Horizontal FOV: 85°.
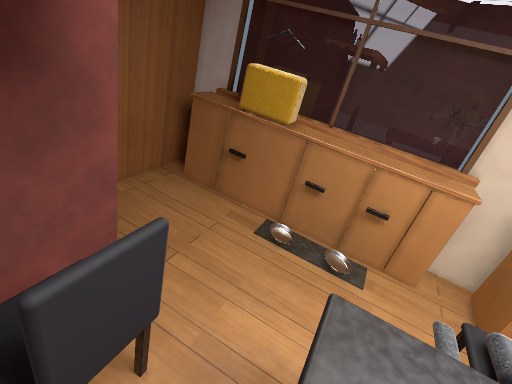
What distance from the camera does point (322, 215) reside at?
2508 millimetres

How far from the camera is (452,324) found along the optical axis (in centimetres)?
209.2

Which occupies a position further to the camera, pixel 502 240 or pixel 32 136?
pixel 502 240

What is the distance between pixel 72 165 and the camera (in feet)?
4.471

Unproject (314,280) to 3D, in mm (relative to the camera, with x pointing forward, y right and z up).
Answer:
(2146, 452, -684)

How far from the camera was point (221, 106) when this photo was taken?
2575 millimetres

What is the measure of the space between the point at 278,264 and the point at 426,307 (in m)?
1.209

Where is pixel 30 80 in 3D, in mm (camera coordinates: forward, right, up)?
(1065, -865, 428)

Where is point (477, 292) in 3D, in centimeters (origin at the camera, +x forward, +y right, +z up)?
(230.6, 183.9, -83.4)

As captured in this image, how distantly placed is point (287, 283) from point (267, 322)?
0.388m

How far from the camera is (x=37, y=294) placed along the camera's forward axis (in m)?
0.571

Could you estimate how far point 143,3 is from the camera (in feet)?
7.091

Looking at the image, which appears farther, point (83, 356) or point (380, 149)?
point (380, 149)

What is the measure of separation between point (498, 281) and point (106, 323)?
2.641m

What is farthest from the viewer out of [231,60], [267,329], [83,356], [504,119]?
[231,60]

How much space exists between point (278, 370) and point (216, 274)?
2.377 ft

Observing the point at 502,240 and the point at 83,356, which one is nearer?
the point at 83,356

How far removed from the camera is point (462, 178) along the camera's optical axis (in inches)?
85.53

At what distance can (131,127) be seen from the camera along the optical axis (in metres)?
2.557

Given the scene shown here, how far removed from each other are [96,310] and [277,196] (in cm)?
203.3

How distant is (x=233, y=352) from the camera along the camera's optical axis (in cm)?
151.2

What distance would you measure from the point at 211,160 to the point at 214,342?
1.775 meters

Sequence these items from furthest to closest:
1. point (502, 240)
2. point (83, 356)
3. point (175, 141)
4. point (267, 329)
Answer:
1. point (175, 141)
2. point (502, 240)
3. point (267, 329)
4. point (83, 356)
